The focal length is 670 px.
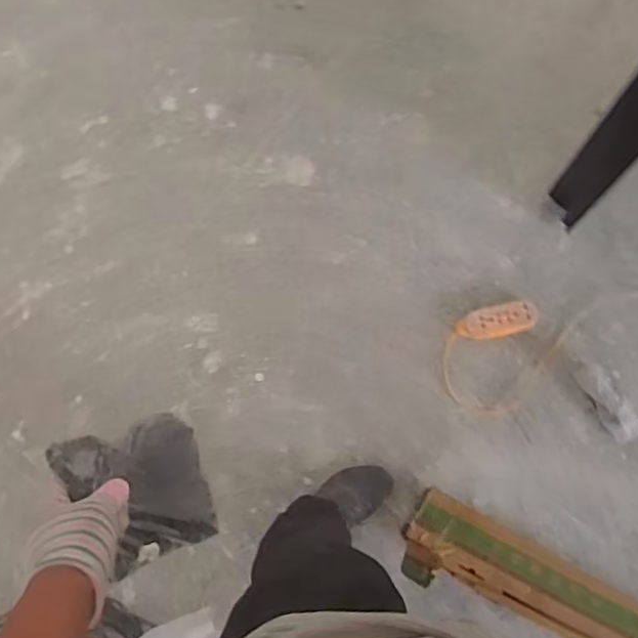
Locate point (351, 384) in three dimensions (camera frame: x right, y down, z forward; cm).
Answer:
(7.4, 14.6, 146.9)

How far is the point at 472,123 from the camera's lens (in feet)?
5.040

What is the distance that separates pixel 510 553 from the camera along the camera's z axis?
1.313 metres

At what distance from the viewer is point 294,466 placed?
144.9 cm

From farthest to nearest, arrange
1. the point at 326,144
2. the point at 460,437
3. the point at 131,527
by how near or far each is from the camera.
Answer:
1. the point at 326,144
2. the point at 460,437
3. the point at 131,527

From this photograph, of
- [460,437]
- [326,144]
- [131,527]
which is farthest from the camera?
[326,144]

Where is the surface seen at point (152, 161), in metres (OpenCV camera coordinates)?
(-0.376, -0.355, 1.591)

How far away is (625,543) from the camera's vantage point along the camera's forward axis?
139.5 centimetres

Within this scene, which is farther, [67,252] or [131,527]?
[67,252]

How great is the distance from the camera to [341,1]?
63.09 inches

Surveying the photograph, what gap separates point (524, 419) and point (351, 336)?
418mm

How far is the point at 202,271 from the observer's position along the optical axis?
4.985 ft

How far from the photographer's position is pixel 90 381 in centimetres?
146.8

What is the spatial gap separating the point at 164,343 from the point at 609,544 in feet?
3.458

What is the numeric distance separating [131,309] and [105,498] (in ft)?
3.074

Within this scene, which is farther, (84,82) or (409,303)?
(84,82)

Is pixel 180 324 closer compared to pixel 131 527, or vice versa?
pixel 131 527

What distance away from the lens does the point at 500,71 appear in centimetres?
162.7

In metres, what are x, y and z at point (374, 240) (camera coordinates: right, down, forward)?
(0.127, -0.174, 1.530)

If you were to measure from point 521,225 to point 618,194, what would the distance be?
0.708 feet

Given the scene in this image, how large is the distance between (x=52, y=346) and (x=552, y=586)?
1158mm

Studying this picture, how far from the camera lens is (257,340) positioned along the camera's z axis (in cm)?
149.9

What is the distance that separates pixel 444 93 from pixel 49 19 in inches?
36.59
